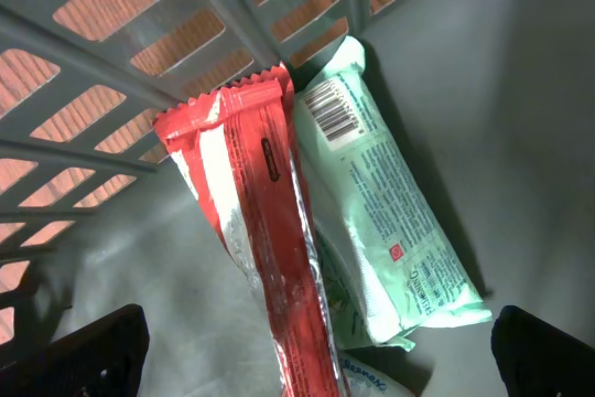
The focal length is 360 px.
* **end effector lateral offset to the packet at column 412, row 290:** 3.6 centimetres to the right.
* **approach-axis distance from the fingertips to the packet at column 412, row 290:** 3.6 centimetres.
